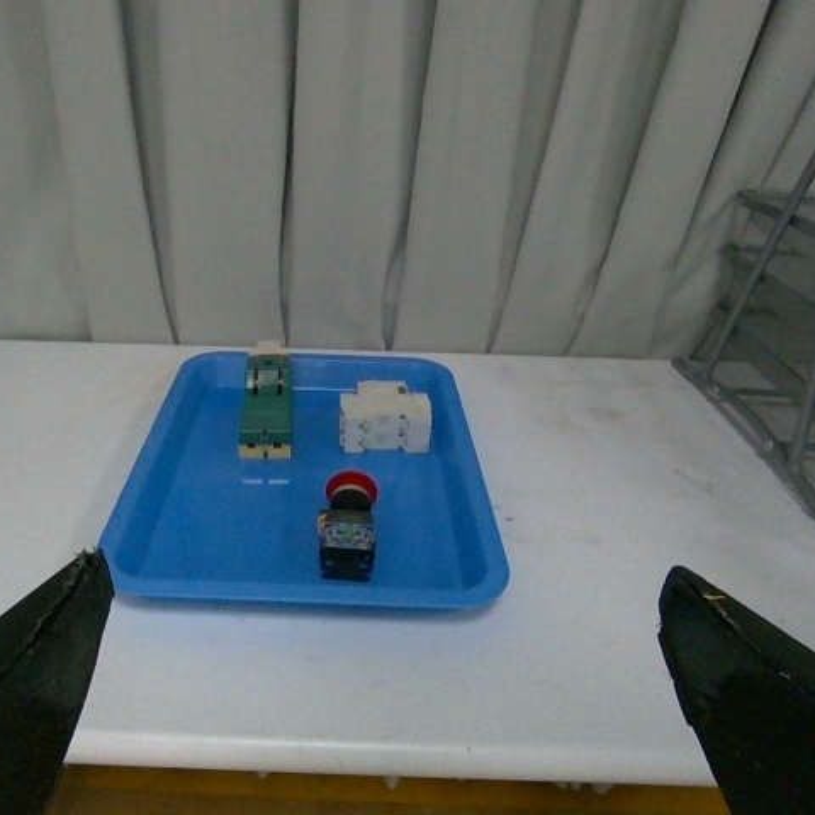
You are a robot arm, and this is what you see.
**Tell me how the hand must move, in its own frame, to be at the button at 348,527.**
Right: 16 millimeters; down: 217 millimeters; forward: 274 millimeters.

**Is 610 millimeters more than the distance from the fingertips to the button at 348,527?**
Yes.

